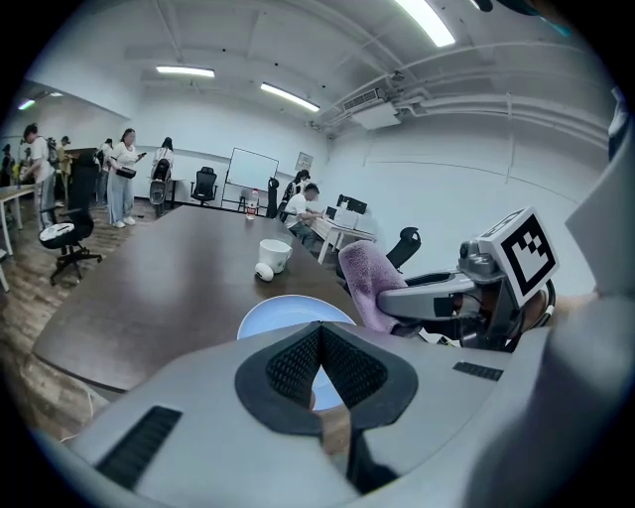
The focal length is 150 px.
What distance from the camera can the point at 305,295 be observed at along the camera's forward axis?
0.435m

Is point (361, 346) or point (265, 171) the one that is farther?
point (265, 171)

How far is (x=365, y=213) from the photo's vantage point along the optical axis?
9.794ft

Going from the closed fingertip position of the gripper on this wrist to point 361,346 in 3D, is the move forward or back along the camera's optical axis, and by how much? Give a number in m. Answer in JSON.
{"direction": "back", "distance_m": 0.039}

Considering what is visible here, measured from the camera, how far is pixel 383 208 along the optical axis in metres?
2.636

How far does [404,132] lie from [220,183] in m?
4.509

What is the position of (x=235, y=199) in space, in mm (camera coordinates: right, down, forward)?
(-2213, -1400, 3633)

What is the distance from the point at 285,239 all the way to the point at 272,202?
184.2cm

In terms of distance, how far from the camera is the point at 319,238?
2.610 metres

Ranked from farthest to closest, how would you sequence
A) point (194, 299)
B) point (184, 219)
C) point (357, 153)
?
point (357, 153)
point (184, 219)
point (194, 299)

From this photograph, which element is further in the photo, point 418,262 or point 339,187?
point 339,187

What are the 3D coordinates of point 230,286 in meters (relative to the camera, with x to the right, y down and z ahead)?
(-0.234, 0.093, 0.365)

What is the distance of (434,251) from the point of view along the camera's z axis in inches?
70.45

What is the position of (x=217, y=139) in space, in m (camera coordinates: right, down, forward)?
(-2.604, -2.933, 2.924)

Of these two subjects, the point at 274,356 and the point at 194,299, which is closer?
the point at 274,356

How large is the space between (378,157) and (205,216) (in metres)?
3.413

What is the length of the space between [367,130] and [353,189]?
1.700m

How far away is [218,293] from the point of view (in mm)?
326

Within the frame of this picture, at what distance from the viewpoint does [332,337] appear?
0.299ft

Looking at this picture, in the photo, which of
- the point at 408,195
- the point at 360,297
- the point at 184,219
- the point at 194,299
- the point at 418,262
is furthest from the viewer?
the point at 408,195

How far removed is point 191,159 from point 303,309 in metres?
4.801

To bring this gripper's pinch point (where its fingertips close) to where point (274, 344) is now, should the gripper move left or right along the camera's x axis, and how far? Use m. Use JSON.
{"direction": "left", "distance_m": 0.032}

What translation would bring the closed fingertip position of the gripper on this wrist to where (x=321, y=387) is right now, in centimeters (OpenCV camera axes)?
(-0.1, 17.1, 8.8)

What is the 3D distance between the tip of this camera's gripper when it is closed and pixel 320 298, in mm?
349

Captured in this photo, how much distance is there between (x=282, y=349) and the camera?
6.9cm

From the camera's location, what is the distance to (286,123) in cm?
356.5

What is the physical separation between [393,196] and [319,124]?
351.4 centimetres
